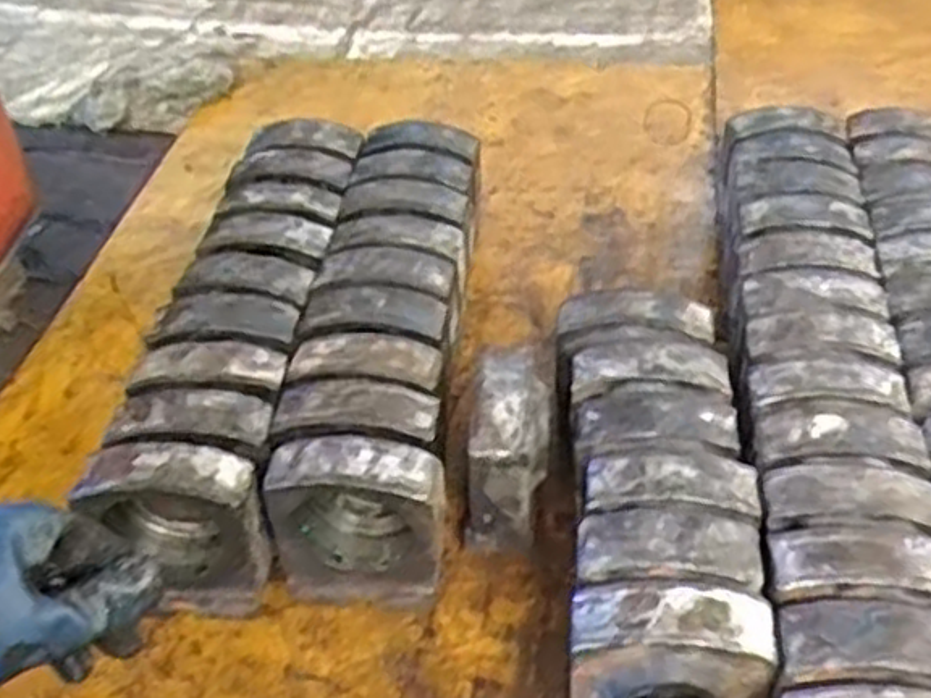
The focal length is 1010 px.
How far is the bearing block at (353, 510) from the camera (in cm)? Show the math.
Opposite edges: (265, 513), (445, 513)
Real size ≈ 17.7 cm
Apparent size = 445 − 265 = 180 px
Distance = focal length × real size ÷ apparent size = 1010 × 17.7 ÷ 180 = 99.3 cm
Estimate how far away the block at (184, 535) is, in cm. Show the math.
Opposite edges: (70, 505), (261, 505)
Real size ≈ 18.2 cm
Apparent size = 261 − 70 = 191 px
Distance = focal length × real size ÷ apparent size = 1010 × 18.2 ÷ 191 = 96.2 cm
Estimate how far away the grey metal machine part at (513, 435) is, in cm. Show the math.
Opposite edges: (520, 346), (496, 551)
Real size ≈ 21.7 cm
Apparent size = √((520 − 496)² + (551 − 346)²) = 206 px
Distance = focal length × real size ÷ apparent size = 1010 × 21.7 ÷ 206 = 106.4 cm
